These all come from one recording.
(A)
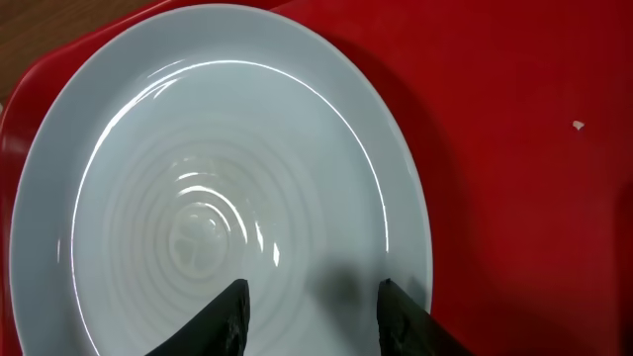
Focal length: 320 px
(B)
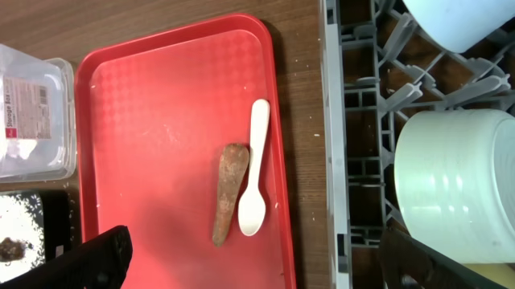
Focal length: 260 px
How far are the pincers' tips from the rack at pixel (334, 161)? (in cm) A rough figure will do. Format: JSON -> {"answer_cm": 12}
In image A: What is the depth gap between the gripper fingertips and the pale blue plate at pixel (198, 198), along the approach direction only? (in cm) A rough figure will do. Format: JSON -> {"answer_cm": 5}
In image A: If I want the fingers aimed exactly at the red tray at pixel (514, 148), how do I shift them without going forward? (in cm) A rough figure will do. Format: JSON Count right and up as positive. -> {"right_cm": 7, "up_cm": 4}
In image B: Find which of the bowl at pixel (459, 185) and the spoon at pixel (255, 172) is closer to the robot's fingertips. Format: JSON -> {"answer": "bowl"}
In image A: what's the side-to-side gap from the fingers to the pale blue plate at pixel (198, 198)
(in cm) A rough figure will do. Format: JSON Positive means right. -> {"right_cm": -5}
